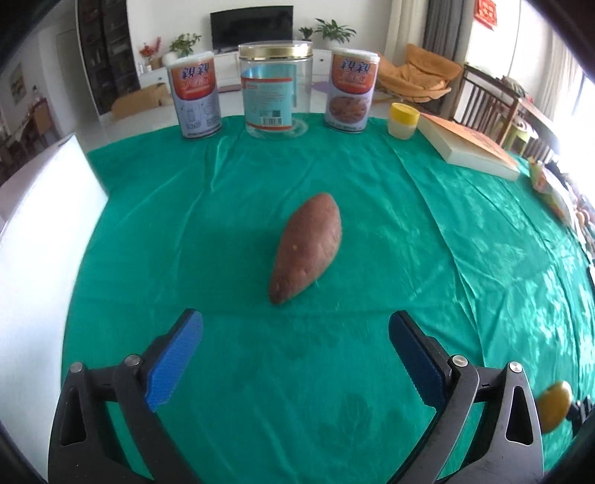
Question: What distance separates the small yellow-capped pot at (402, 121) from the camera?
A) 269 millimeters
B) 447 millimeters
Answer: A

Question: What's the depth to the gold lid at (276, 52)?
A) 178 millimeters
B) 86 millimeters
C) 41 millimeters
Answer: A

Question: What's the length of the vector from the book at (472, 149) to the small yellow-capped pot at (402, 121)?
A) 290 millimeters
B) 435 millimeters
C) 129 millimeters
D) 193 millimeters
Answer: C

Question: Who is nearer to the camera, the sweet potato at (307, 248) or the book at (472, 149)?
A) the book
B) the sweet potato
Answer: B

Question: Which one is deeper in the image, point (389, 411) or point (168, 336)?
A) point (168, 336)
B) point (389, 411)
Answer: B

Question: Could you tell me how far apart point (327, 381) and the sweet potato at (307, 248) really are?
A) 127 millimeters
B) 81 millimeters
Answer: B

